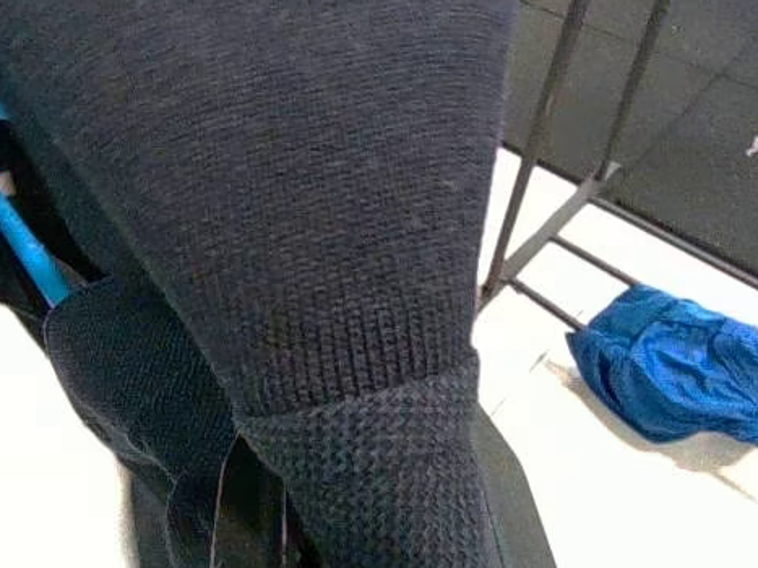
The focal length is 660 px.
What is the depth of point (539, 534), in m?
0.067
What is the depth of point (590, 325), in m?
0.897
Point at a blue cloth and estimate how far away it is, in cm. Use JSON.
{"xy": [682, 370], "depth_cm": 78.2}
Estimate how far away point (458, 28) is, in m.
0.066
